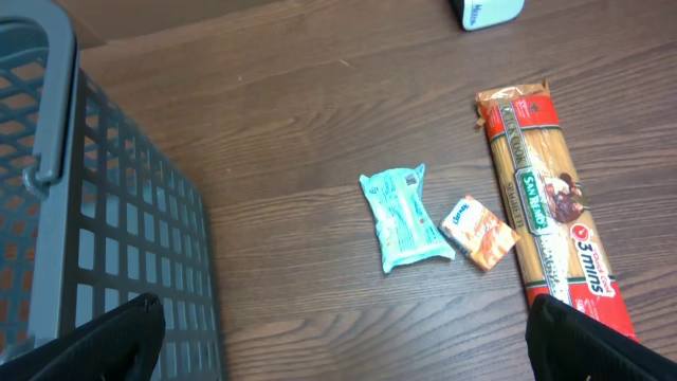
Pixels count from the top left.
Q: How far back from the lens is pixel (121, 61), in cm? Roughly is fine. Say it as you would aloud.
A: sixty-two centimetres
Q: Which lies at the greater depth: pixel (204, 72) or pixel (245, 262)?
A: pixel (204, 72)
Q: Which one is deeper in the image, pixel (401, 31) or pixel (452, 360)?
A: pixel (401, 31)
